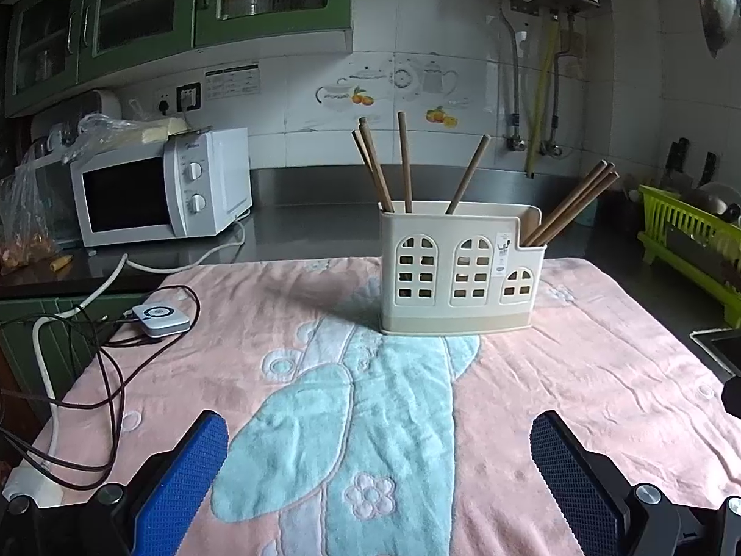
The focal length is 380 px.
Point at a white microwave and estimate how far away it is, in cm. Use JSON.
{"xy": [187, 184], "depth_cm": 73.3}
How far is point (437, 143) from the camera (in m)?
1.08
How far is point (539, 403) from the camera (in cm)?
32.8
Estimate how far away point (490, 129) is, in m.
1.06
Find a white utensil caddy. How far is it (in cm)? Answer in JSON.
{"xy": [461, 272], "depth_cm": 40.3}
